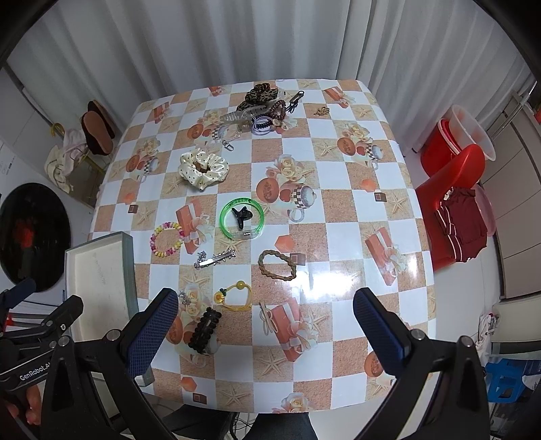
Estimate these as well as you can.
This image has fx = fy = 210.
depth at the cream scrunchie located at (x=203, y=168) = 38.1 centimeters
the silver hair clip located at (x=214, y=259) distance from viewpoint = 34.0 centimeters
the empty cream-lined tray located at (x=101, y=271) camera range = 33.8 centimeters
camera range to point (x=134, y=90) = 61.7 centimeters
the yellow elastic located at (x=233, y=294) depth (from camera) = 32.4 centimeters
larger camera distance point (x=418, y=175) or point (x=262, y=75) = point (x=418, y=175)
